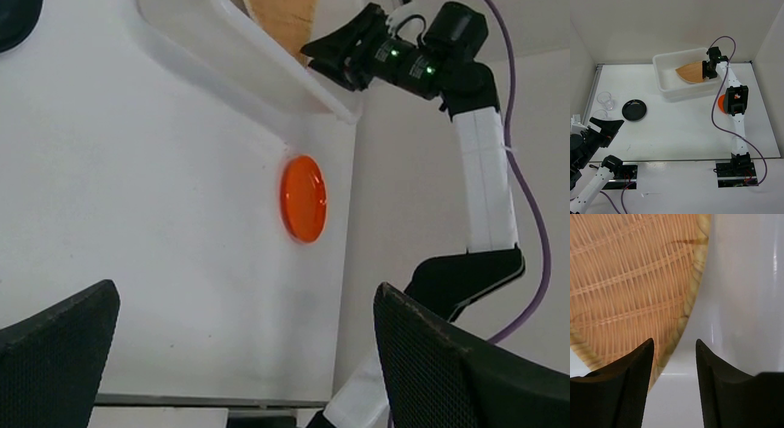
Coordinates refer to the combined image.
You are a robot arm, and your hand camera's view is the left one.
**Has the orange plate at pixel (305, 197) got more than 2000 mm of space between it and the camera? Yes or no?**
no

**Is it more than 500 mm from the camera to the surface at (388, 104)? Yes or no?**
yes

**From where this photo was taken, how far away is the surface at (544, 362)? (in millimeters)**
approx. 798 mm

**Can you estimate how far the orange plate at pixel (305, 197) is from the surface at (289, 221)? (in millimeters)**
approx. 71 mm

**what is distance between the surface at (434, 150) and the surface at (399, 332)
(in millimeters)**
approx. 958 mm

